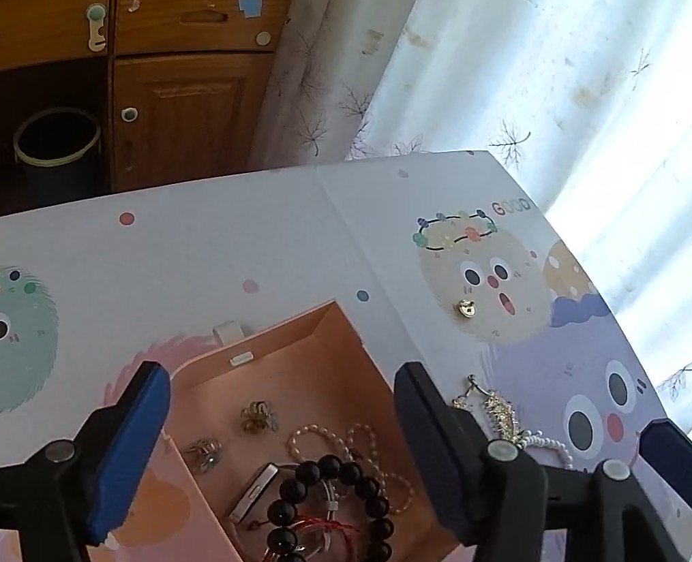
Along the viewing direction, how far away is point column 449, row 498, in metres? 0.079
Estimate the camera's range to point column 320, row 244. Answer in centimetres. 36.1
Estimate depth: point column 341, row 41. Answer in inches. 25.3
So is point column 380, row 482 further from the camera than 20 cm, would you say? Yes.
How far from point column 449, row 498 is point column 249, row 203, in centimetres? 32.1
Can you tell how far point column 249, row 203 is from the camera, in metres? 0.359
